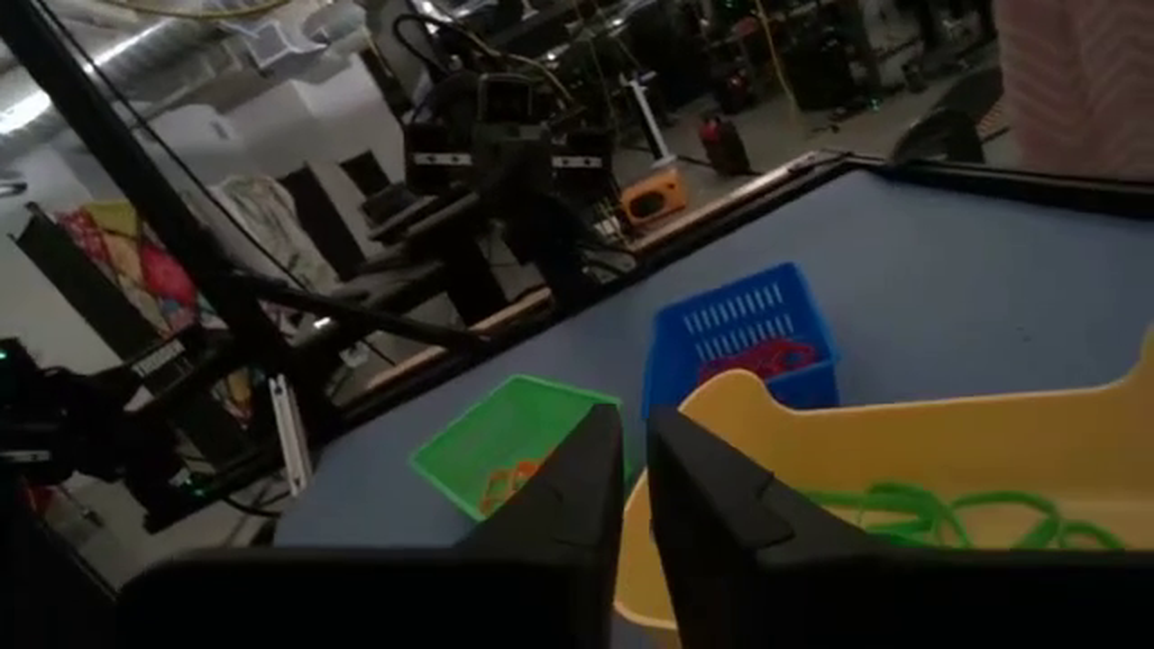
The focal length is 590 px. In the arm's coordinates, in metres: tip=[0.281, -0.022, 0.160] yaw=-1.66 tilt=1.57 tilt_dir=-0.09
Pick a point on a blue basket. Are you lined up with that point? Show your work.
Blue basket: pixel (707, 327)
Going straight down, the gripper lands: below the image
Offset right in the image: about 0.031 m
Offset up in the image: about 0.331 m
Image right, in the arm's axes = (cos(yaw), sin(yaw)) = (cos(-1.66), sin(-1.66)) = (-0.089, -0.996)
Image up, in the arm's axes = (-sin(yaw), cos(yaw)) = (0.996, -0.089)
Move = offset right * image right + offset up * image up = 0.031 * (-0.089, -0.996) + 0.331 * (0.996, -0.089) = (0.327, -0.060) m
New position = tip + move = (0.281, -0.022) + (0.327, -0.060) = (0.608, -0.082) m
Distance to move = sqrt(0.327^2 + (-0.060)^2) = 0.332 m
Lined up (within 0.02 m)? 0.332 >= 0.02, so no
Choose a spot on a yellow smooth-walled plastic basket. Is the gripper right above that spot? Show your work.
Yellow smooth-walled plastic basket: pixel (1059, 444)
Going straight down, the gripper lands: below the image
Offset right in the image: about 0.132 m
Offset up in the image: about 0.108 m
Image right, in the arm's axes = (cos(yaw), sin(yaw)) = (cos(-1.66), sin(-1.66)) = (-0.089, -0.996)
Image up, in the arm's axes = (-sin(yaw), cos(yaw)) = (0.996, -0.089)
Move = offset right * image right + offset up * image up = 0.132 * (-0.089, -0.996) + 0.108 * (0.996, -0.089) = (0.096, -0.141) m
New position = tip + move = (0.281, -0.022) + (0.096, -0.141) = (0.377, -0.163) m
Distance to move = sqrt(0.096^2 + (-0.141)^2) = 0.171 m
Lined up (within 0.02 m)? 0.171 >= 0.02, so no
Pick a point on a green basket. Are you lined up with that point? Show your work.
Green basket: pixel (518, 422)
Going straight down, the gripper lands: below the image
Offset right in the image: about -0.134 m
Offset up in the image: about 0.311 m
Image right, in the arm's axes = (cos(yaw), sin(yaw)) = (cos(-1.66), sin(-1.66)) = (-0.089, -0.996)
Image up, in the arm's axes = (-sin(yaw), cos(yaw)) = (0.996, -0.089)
Move = offset right * image right + offset up * image up = -0.134 * (-0.089, -0.996) + 0.311 * (0.996, -0.089) = (0.322, 0.106) m
New position = tip + move = (0.281, -0.022) + (0.322, 0.106) = (0.603, 0.084) m
Distance to move = sqrt(0.322^2 + 0.106^2) = 0.339 m
Lined up (within 0.02 m)? 0.339 >= 0.02, so no
